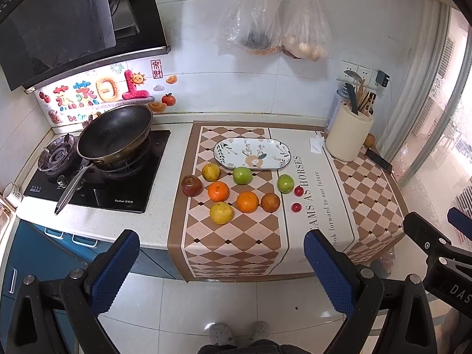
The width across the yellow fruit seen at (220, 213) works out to 0.06 m.
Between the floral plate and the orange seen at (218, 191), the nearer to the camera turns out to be the orange.
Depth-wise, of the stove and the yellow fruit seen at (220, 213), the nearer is the yellow fruit.
